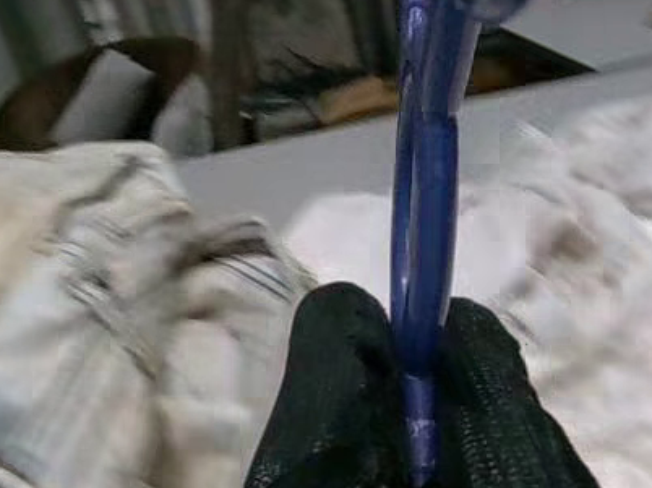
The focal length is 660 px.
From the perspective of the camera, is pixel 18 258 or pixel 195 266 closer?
pixel 18 258

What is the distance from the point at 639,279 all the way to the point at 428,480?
0.923 feet

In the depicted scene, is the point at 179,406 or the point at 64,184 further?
the point at 64,184

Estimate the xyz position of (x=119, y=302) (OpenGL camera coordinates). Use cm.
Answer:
(-7.8, -2.2, -24.9)

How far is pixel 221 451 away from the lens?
0.24 meters

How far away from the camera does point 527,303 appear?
29.8cm

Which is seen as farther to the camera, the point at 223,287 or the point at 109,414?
the point at 223,287

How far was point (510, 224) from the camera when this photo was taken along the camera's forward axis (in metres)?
0.34

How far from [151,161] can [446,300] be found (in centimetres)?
31.3

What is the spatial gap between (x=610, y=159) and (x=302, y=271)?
0.636ft

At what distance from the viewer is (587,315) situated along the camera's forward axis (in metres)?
0.29

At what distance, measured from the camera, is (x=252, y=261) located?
1.122 feet

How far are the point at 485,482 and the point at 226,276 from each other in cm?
27.4

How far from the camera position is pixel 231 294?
1.037ft

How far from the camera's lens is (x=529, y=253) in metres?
0.33

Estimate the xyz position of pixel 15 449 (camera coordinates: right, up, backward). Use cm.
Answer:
(-8.6, -5.8, -18.3)

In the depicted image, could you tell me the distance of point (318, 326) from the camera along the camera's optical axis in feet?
0.27
